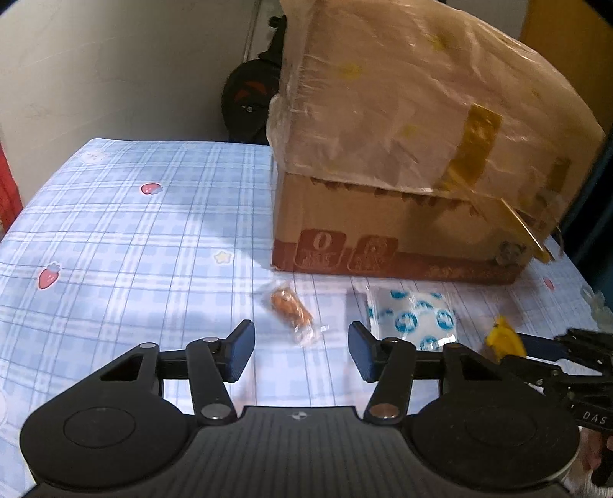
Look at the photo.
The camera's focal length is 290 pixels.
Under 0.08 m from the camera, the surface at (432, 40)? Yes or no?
no
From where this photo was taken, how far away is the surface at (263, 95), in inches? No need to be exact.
42
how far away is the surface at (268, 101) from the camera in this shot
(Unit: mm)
1066
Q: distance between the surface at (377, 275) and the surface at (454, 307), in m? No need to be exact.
0.09
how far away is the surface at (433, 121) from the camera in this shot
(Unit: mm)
143
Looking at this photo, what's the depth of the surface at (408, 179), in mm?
174
